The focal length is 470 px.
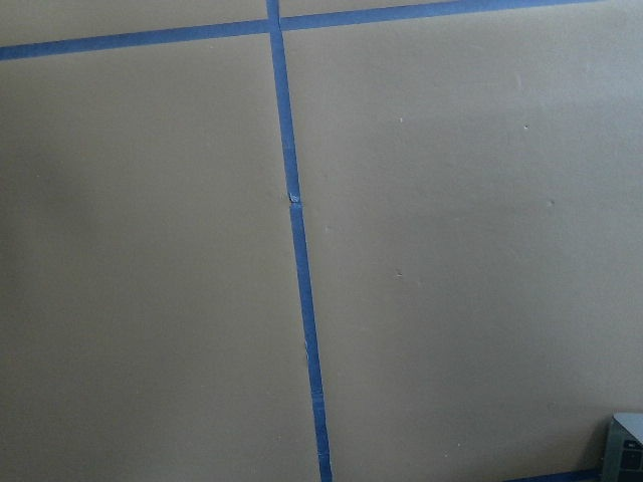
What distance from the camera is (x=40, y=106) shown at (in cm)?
35.5

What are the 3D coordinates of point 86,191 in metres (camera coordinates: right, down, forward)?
(-0.183, -0.041, 0.363)

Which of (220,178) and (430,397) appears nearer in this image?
(220,178)

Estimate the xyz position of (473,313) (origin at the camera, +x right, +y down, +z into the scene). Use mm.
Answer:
(125, 58, 386)

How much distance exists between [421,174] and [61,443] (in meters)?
0.366

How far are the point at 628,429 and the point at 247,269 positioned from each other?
1.105ft

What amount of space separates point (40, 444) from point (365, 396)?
27.0cm

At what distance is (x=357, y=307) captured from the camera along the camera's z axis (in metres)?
0.381

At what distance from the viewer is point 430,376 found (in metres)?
0.390

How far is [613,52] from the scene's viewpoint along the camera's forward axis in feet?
1.213

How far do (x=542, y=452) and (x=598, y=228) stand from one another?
0.197 meters

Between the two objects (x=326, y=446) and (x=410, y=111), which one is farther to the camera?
(x=326, y=446)

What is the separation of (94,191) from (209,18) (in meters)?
0.159

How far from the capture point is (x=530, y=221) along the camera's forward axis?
1.248 feet

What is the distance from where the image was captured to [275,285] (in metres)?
0.377

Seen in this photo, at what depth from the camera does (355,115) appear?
0.366 meters

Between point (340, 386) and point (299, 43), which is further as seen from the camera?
point (340, 386)

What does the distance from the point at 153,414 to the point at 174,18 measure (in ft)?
1.027

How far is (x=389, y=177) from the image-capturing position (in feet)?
1.220

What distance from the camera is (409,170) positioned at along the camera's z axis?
37.2cm

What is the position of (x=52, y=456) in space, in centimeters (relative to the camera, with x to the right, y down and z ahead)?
(-22.2, 17.5, 38.3)
